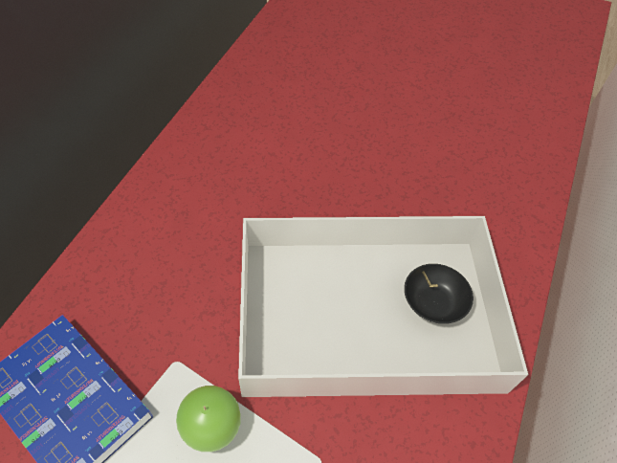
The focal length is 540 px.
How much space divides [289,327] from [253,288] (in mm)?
89

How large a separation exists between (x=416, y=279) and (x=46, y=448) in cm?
57.8

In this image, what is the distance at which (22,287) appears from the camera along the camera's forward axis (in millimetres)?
1092

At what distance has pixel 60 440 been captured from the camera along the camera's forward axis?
0.68 meters

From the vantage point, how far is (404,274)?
0.88 meters

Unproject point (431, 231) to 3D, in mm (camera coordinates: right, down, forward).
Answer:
(200, 1, 890)

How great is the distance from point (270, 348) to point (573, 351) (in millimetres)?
529

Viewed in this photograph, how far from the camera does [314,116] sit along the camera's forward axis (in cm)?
109.2

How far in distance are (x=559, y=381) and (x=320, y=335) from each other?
1.470 ft

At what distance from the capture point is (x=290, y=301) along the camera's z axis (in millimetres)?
844

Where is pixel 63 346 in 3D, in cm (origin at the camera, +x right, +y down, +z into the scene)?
(-35.1, 16.5, 75.4)

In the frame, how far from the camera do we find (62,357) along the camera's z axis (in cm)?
74.4

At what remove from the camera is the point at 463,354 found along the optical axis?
2.649 ft

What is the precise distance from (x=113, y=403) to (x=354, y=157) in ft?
1.98

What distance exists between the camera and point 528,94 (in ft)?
3.79

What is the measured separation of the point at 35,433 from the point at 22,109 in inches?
22.07

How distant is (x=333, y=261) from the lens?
0.89 meters

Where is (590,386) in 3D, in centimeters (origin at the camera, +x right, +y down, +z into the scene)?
(41.5, 23.0, 81.0)
